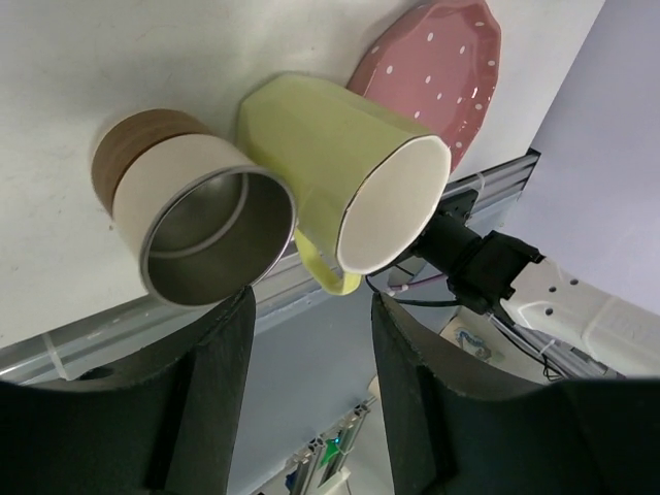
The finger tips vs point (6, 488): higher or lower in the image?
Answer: In the image, the finger tips appear higher than point (6, 488).
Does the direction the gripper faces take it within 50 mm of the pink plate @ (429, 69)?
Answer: no
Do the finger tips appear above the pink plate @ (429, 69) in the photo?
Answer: No.
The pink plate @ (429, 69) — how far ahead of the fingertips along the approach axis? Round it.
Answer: Still 10 in.
